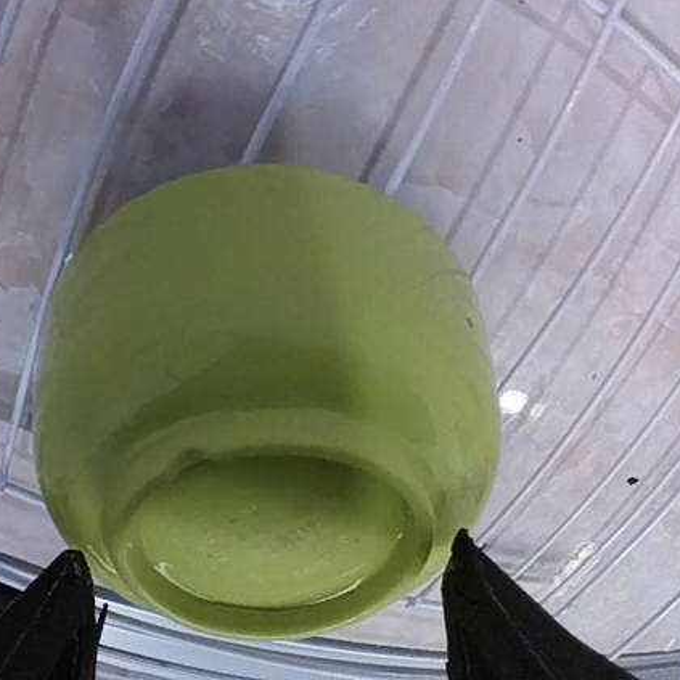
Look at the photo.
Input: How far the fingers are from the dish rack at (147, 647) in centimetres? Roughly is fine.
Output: approx. 18 cm
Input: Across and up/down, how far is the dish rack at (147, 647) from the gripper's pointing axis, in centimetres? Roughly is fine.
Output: 5 cm left, 16 cm down
